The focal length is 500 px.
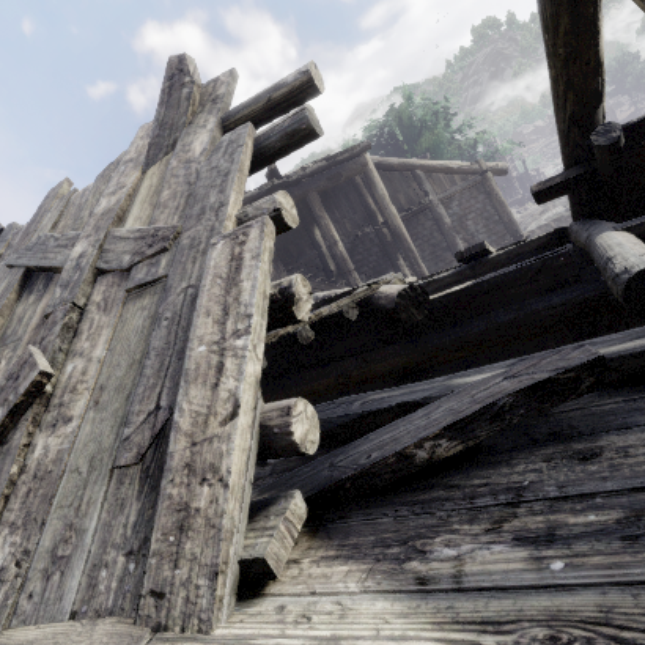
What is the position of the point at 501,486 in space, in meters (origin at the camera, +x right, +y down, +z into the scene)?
(0.61, 0.58, 1.84)

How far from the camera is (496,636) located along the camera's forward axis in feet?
3.93

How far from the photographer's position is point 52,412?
274 centimetres

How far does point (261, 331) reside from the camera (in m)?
2.28

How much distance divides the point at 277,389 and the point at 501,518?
5.93 metres

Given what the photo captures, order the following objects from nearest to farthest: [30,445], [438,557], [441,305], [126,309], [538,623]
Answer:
[538,623] < [438,557] < [30,445] < [126,309] < [441,305]

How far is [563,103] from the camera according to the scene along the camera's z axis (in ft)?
19.4

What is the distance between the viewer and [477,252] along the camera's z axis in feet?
27.9

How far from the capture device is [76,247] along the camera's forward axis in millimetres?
3797

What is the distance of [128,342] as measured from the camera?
112 inches

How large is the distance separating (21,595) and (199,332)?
146cm

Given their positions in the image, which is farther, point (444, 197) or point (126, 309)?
point (444, 197)

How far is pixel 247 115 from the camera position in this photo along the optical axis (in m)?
4.07

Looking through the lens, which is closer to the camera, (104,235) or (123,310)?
(123,310)

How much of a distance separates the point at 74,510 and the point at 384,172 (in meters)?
20.4

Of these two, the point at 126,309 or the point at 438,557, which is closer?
the point at 438,557

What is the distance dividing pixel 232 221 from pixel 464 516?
212cm

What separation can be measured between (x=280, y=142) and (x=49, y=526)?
2774 millimetres

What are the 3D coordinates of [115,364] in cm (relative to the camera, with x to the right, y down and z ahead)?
(-121, 24, 276)

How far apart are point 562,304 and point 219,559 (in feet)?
17.8

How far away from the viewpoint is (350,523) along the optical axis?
6.33 feet

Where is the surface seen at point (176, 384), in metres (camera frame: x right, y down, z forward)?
(-0.72, 0.30, 2.36)

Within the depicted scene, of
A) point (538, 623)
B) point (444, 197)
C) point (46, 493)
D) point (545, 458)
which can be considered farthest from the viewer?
point (444, 197)
